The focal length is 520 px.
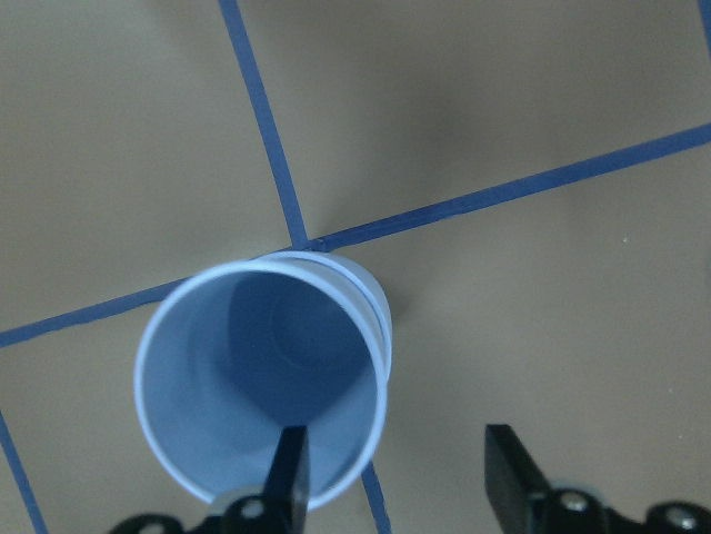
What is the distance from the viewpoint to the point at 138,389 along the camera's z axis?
7.24 inches

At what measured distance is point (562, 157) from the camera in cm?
28.2

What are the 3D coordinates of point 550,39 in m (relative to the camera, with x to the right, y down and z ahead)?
(0.103, -0.121, 0.275)

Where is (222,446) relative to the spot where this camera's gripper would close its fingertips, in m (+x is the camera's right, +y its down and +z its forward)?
(-0.066, 0.015, 0.048)

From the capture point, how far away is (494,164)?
28.7 centimetres

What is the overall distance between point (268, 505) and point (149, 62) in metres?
0.28

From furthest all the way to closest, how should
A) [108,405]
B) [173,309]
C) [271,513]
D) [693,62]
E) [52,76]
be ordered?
[108,405] → [52,76] → [693,62] → [173,309] → [271,513]

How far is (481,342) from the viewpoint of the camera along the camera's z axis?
0.30 meters

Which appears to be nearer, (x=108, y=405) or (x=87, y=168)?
(x=87, y=168)

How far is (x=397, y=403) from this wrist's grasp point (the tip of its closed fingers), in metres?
0.16

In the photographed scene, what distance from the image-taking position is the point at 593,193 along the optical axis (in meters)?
0.28

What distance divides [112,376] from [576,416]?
290 mm

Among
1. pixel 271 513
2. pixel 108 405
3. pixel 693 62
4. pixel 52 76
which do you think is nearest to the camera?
pixel 271 513

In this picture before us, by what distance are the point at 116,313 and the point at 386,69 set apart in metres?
0.22

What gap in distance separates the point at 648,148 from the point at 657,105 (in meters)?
0.02

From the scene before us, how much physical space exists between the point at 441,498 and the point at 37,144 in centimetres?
33.4

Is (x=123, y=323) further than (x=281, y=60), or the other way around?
(x=123, y=323)

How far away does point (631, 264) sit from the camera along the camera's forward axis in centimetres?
28.5

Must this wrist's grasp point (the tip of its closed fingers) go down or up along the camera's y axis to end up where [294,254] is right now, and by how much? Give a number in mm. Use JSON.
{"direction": "up", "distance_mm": 65}

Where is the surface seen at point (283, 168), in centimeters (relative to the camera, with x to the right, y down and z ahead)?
(-4.3, -5.8, 30.3)

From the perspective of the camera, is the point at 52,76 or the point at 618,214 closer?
the point at 618,214

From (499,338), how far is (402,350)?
2.24 inches

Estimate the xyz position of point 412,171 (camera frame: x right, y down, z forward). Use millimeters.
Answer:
(31, -54, 294)

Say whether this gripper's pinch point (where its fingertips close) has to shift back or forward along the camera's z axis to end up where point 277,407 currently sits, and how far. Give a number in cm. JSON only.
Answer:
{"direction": "forward", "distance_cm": 9.5}

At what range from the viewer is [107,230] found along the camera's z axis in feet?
1.06

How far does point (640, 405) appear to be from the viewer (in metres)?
0.30

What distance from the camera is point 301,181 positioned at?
0.30m
